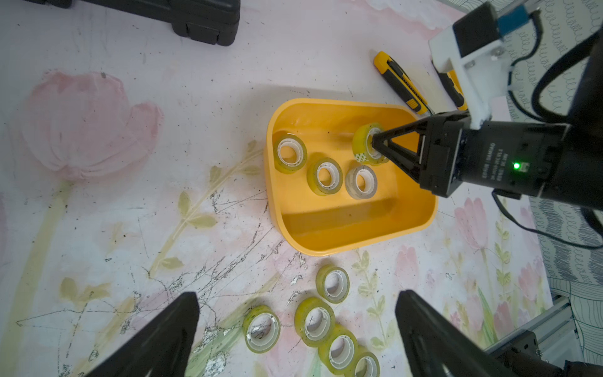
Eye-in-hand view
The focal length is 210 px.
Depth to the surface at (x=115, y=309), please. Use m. roughly 0.199m
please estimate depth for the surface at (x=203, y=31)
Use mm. roughly 247mm
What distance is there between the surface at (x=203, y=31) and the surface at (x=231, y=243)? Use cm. roughly 23.4cm
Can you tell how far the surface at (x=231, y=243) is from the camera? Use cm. roughly 24.7cm
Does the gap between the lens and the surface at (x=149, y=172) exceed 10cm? yes
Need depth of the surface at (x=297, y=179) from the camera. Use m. roughly 0.289m
